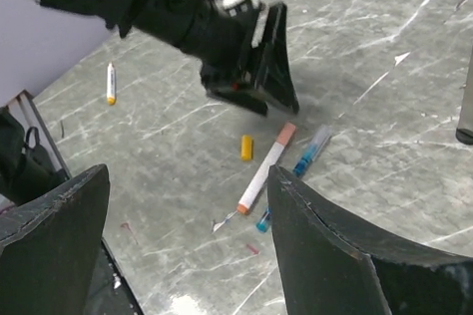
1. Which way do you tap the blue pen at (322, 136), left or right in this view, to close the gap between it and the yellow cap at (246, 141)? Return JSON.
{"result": "left"}
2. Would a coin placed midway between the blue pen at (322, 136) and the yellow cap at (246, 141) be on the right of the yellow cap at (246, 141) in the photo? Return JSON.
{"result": "yes"}
